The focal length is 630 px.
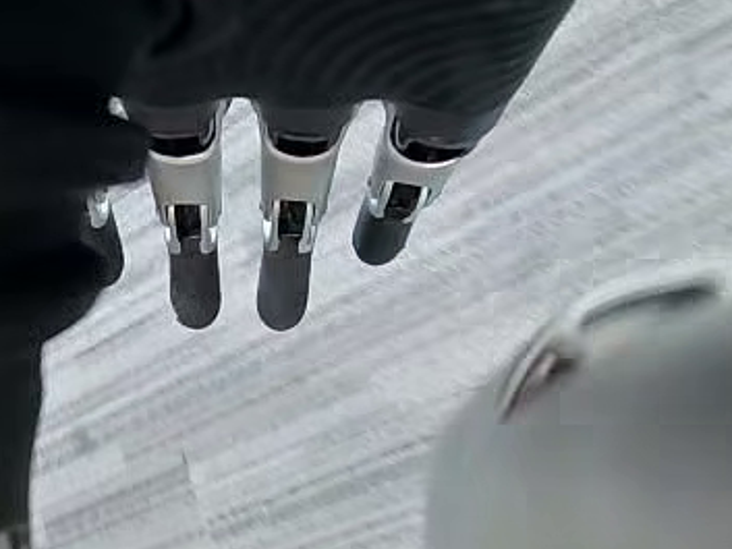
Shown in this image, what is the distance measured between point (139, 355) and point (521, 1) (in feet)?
2.05

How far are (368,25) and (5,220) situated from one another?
0.132 feet

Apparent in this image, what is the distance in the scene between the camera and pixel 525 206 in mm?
549

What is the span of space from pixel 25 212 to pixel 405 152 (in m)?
0.10

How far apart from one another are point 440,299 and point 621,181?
15.8cm

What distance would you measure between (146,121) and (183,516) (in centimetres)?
58.4

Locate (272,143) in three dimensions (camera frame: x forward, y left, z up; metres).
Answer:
(0.129, 0.019, 0.026)

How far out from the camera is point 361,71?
0.07 m

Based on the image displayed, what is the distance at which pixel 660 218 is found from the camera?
20.55 inches

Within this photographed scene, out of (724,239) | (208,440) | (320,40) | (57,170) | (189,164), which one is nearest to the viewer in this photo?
(57,170)

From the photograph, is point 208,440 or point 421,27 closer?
point 421,27

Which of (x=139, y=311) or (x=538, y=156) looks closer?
(x=538, y=156)

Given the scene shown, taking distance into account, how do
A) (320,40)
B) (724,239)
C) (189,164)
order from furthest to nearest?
(724,239) → (189,164) → (320,40)

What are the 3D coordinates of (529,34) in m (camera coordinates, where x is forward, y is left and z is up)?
(0.084, -0.019, 0.028)

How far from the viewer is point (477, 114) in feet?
0.35

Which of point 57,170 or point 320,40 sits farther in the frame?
point 320,40

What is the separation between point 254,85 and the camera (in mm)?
72

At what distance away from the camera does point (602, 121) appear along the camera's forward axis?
544 mm

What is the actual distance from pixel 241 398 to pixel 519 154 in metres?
0.33

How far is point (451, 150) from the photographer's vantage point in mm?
133

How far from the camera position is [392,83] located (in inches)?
3.15

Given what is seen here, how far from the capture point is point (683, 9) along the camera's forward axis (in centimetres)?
54.2

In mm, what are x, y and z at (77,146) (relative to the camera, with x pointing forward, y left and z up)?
(47, 22, 10)
